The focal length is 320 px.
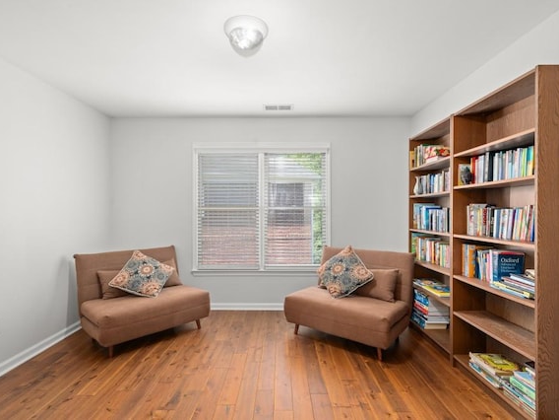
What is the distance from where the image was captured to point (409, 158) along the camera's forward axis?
367 centimetres

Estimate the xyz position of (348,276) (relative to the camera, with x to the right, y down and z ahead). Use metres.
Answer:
(0.70, 0.67, 3.24)

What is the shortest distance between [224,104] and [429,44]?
6.94ft

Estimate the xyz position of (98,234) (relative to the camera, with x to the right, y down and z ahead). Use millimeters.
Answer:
(-2182, 291, 3862)

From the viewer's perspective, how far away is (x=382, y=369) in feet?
8.57

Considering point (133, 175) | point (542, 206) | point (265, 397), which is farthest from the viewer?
point (133, 175)

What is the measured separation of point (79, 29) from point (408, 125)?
11.8 ft

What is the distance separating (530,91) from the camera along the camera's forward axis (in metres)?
2.10

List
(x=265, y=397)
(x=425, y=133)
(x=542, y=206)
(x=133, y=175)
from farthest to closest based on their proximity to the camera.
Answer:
(x=133, y=175) → (x=425, y=133) → (x=265, y=397) → (x=542, y=206)

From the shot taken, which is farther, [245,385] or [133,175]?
[133,175]

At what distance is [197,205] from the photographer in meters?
4.13

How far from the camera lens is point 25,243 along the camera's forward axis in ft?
8.97

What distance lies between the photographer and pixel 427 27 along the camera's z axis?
6.87 feet

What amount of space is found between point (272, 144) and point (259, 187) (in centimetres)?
58

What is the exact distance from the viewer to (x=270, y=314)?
398cm

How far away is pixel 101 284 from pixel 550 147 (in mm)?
3772

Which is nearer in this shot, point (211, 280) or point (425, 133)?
point (425, 133)

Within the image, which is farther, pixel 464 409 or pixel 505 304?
pixel 505 304

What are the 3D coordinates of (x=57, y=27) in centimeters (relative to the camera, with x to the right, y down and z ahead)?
(-145, -119, 208)

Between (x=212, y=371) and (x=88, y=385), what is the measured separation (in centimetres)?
90

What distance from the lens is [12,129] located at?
2.63 meters

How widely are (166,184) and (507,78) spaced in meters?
3.65

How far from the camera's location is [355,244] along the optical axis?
13.5ft
